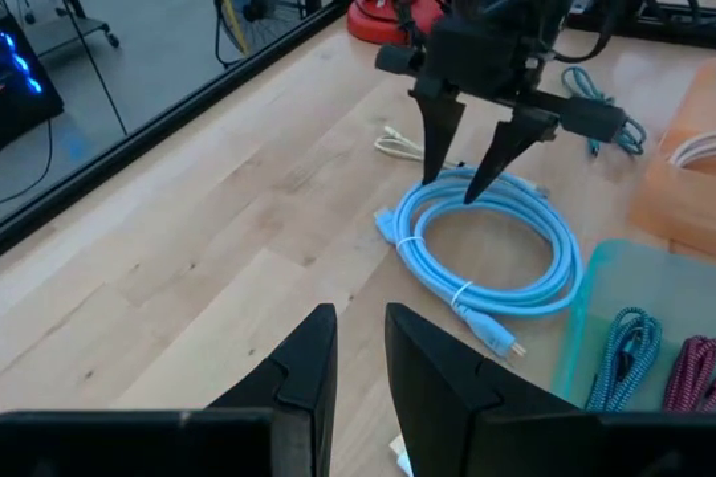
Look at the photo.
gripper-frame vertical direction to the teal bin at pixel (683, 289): down
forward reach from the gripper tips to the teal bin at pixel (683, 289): 18.7 centimeters
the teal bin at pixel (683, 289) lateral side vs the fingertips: right
